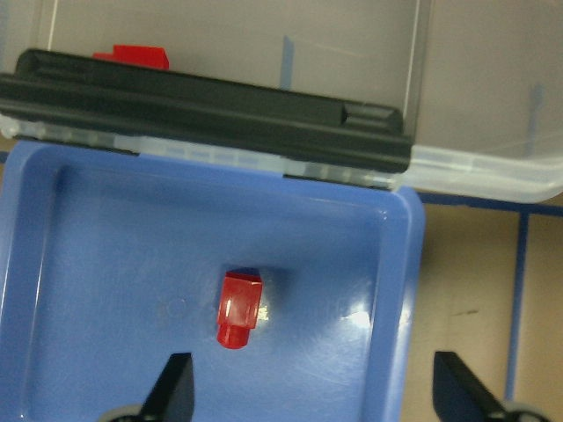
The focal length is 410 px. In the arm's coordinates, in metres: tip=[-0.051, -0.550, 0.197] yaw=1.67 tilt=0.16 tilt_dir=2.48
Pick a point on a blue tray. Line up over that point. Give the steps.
Blue tray: pixel (120, 245)
Where the gripper would land: (274, 281)
Offset right in the image ≈ -0.127 m
Offset up in the image ≈ 0.034 m
Image right, in the arm's axes = (cos(yaw), sin(yaw)) = (cos(1.67), sin(1.67)) = (-0.099, 0.995)
Image up, in the arm's axes = (-sin(yaw), cos(yaw)) = (-0.995, -0.099)
Move = offset right × image right + offset up × image up = -0.127 × (-0.099, 0.995) + 0.034 × (-0.995, -0.099) = (-0.021, -0.130) m
Goal = tip + move = (-0.051, -0.550) + (-0.021, -0.130) = (-0.072, -0.680) m
Distance to move = √((-0.021)² + (-0.130)²) = 0.132 m
Already lined up (within 0.02 m)? 0.132 ≥ 0.02, so no
